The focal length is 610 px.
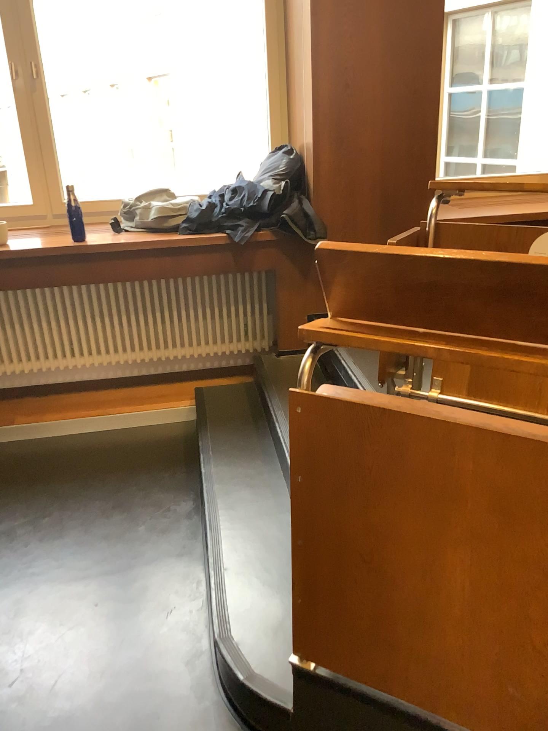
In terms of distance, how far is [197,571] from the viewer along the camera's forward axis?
7.00 feet

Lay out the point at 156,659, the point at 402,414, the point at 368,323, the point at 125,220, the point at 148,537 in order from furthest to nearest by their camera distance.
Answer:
the point at 125,220 > the point at 148,537 > the point at 156,659 > the point at 368,323 > the point at 402,414

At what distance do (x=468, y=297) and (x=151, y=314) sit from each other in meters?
2.54

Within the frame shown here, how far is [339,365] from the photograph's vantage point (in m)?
2.28

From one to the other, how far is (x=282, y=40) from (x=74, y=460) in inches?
94.3

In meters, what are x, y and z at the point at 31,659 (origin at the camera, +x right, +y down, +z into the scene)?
(-0.72, 0.90, 1.81)

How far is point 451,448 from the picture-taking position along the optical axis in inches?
39.9

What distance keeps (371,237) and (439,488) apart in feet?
6.67

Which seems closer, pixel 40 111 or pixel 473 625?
pixel 473 625

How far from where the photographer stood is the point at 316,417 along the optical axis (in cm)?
111

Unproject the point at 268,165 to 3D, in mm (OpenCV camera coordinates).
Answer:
(-23, -967, 3074)

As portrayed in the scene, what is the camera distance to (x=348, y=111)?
2756 millimetres

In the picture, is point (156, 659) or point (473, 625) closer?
point (473, 625)

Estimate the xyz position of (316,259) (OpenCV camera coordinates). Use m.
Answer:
(0.08, -0.18, 1.15)

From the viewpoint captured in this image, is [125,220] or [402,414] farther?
[125,220]

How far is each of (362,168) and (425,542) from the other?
2.15m

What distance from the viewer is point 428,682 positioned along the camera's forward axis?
1180mm

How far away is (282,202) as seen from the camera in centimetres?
297

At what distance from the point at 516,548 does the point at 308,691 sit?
660 mm

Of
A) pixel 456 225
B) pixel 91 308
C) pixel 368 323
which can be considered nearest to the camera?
pixel 368 323

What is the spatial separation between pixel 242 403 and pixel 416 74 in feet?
5.72

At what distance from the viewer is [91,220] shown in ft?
10.9

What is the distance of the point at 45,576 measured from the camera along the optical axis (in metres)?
2.13
